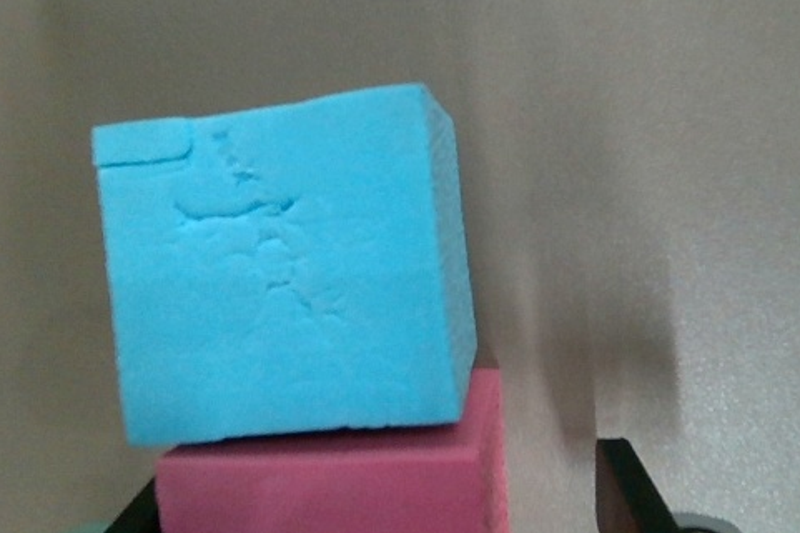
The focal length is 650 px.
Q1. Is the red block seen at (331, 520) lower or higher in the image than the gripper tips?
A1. The red block seen at (331, 520) is lower in the image.

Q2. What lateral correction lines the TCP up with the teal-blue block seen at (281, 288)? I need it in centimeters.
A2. Just about 1.9 centimetres left.

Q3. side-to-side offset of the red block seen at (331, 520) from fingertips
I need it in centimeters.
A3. 1.0 centimetres left, more or less.

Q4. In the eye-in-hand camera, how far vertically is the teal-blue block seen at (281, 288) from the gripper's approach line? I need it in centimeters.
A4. I'd say 5.3 centimetres up.

